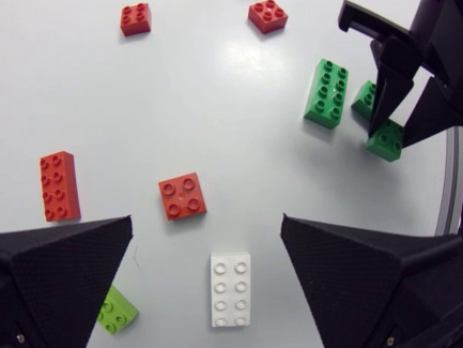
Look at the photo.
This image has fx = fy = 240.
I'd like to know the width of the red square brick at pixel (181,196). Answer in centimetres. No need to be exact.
3 centimetres
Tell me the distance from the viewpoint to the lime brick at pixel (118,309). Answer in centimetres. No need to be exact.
17 centimetres
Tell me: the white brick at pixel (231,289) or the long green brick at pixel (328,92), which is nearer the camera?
the white brick
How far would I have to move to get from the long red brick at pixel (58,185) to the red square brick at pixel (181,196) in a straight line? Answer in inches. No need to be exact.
5 inches
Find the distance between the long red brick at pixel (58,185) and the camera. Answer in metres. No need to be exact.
0.19 metres
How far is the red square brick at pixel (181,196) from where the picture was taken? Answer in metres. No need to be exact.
0.19 metres
